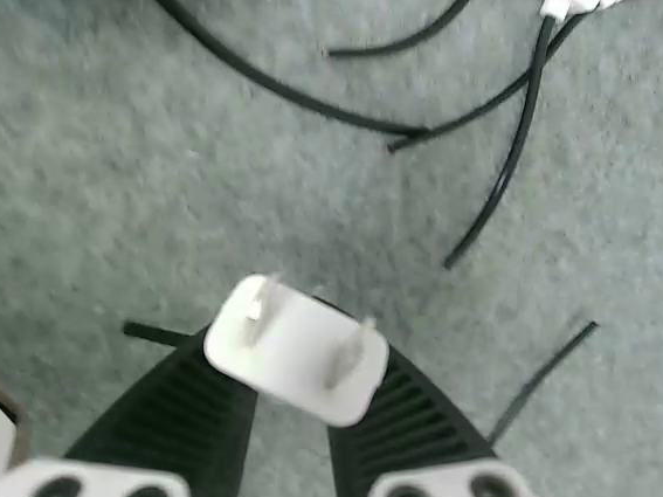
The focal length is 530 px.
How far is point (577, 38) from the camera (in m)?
0.274
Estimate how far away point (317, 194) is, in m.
0.234
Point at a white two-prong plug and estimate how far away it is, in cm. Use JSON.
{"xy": [298, 347], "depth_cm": 9.7}
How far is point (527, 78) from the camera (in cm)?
26.7
